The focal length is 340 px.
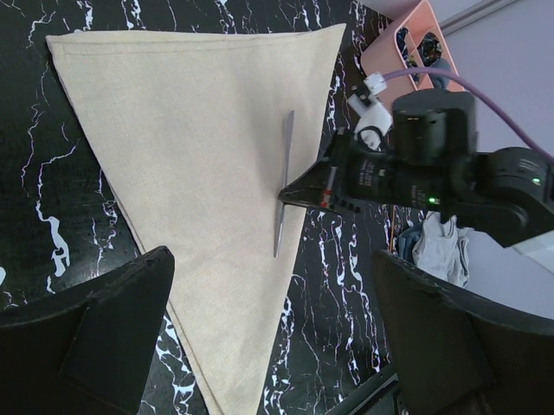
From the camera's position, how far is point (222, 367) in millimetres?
383

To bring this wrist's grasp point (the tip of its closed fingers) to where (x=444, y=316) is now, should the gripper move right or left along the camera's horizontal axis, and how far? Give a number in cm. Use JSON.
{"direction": "right", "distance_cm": 4.5}

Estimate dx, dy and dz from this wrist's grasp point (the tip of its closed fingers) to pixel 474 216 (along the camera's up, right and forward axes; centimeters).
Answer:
(1.4, 17.9, 15.2)

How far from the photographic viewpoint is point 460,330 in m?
0.08

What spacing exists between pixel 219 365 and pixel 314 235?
228 mm

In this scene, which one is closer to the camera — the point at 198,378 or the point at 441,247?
the point at 198,378

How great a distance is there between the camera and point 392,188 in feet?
1.16

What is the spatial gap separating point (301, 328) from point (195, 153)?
11.00 inches

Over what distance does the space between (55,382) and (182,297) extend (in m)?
0.30

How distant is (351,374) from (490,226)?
1.143 ft

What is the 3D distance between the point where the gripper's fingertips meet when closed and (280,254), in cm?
31.2

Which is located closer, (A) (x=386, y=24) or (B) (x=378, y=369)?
(B) (x=378, y=369)

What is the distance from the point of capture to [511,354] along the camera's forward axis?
0.06 m

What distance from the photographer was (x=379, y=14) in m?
0.74

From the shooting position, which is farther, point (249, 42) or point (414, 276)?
point (249, 42)

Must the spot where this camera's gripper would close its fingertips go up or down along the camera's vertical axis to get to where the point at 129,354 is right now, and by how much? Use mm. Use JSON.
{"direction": "down", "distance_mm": 25}

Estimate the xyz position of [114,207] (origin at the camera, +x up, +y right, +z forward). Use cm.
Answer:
(0.3, -16.0, 32.9)

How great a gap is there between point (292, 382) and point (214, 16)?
49.5 cm

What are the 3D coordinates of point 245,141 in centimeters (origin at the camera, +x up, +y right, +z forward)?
(9.1, -4.3, 44.5)

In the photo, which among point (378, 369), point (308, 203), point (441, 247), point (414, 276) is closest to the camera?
point (414, 276)

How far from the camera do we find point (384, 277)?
131mm

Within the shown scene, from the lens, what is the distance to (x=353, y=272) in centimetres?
56.8

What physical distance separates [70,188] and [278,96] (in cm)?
30.6

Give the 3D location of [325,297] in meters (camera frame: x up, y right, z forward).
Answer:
(-0.133, 0.073, 0.515)

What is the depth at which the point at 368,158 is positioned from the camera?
374 millimetres

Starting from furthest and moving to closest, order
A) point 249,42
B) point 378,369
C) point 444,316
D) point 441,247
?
point 441,247 → point 378,369 → point 249,42 → point 444,316

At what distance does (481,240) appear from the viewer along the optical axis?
0.83 meters
